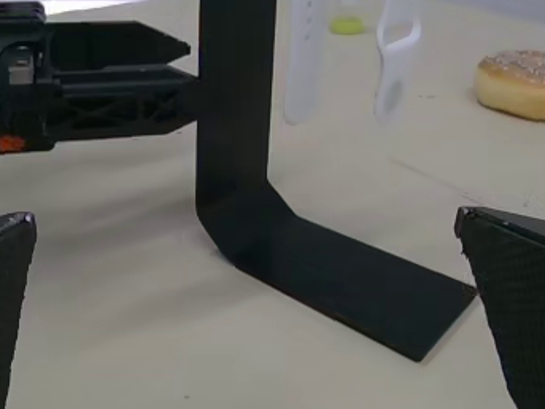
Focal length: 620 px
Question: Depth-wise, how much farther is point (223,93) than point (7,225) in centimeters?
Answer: 17.0 centimeters

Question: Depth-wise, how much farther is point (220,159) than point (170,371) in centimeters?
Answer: 5.1 centimeters

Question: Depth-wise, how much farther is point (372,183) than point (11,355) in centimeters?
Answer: 27.5 centimeters

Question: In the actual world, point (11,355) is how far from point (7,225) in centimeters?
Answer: 1.9 centimeters

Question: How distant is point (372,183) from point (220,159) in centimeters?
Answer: 11.6 centimeters

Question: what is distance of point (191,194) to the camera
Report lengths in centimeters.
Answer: 33.9 centimeters

